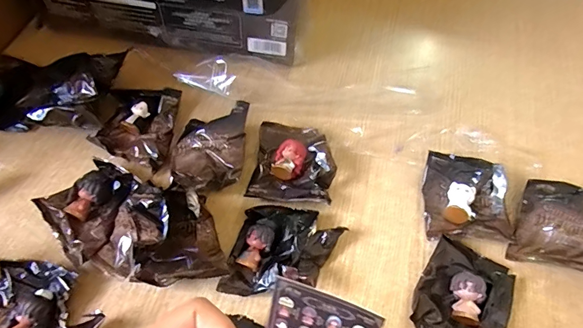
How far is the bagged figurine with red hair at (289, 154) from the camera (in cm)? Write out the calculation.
Edge pixels: (253, 170), (337, 170)
Real span: about 8.2 cm
Apparent span = 337 - 253 = 84 px
Focal length: about 400 px
Distance = focal length * real span / apparent span = 400 * 8.2 / 84 = 39.0 cm
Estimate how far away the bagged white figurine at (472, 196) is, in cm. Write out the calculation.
Edge pixels: (421, 192), (506, 192)
Real span: about 8.0 cm
Apparent span = 506 - 421 = 85 px
Distance = focal length * real span / apparent span = 400 * 8.0 / 85 = 37.6 cm
